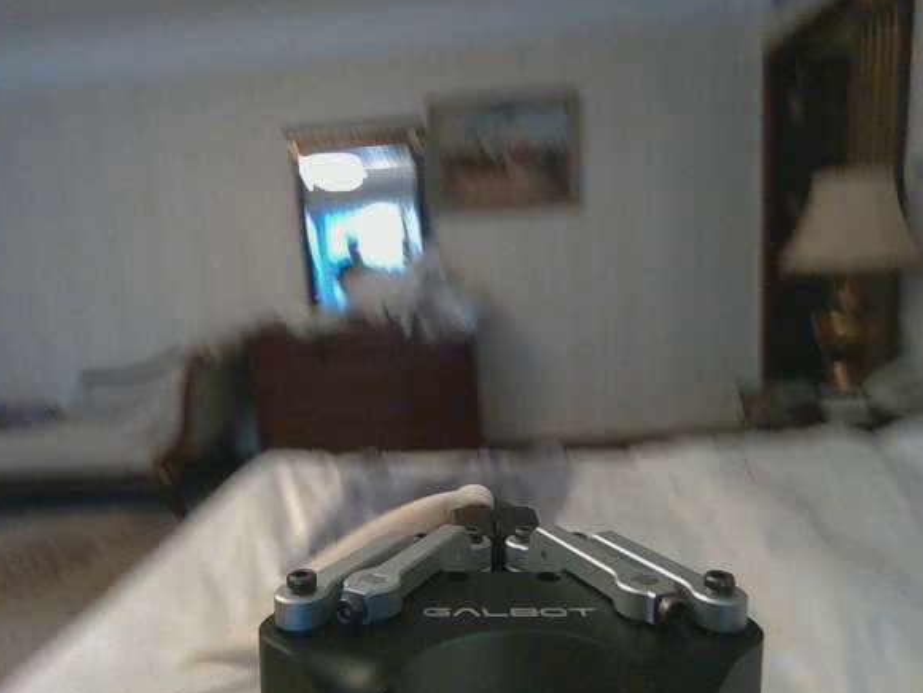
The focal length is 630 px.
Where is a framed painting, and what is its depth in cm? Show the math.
Position in the image: (500, 147)
Endpoints: (435, 156), (577, 146)
Size in the image = √((577 - 435)² + (156 - 146)²) = 142 px
True size ≈ 77.4 cm
Distance from the camera = focal length · true size / size in the image = 630 · 77.4 / 142 = 343.4 cm
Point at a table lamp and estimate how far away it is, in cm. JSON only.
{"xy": [847, 227], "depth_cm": 201.5}
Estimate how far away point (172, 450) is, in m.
3.009
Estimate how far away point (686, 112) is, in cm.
329.3
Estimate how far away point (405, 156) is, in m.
3.384
